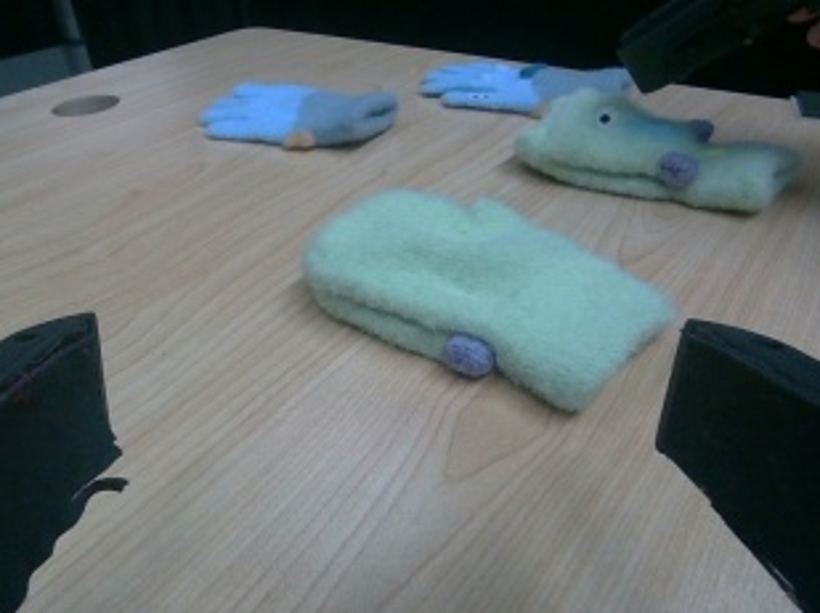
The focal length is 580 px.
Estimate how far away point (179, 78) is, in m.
0.474
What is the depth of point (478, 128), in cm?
34.7
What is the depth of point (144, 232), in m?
0.270
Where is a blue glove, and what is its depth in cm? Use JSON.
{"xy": [295, 115], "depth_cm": 35.2}
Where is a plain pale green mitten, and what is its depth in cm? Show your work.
Position in the image: (476, 287)
Edge pixels: (331, 222), (629, 355)
Size in the image = √((629 − 331)² + (355 − 222)²) = 326 px
Physical size ≈ 10.6 cm
Distance from the camera = focal length × physical size ÷ size in the image = 580 × 10.6 ÷ 326 = 18.9 cm
